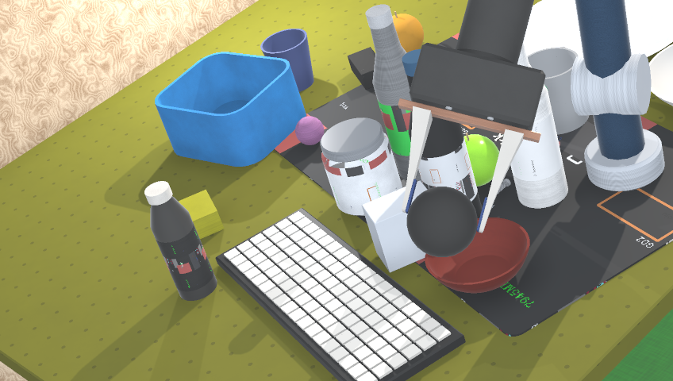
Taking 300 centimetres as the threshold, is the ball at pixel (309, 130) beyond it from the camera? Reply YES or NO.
NO.

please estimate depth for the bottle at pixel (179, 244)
152 centimetres.

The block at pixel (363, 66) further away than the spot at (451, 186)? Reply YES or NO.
YES.

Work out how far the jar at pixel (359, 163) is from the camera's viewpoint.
156 centimetres.

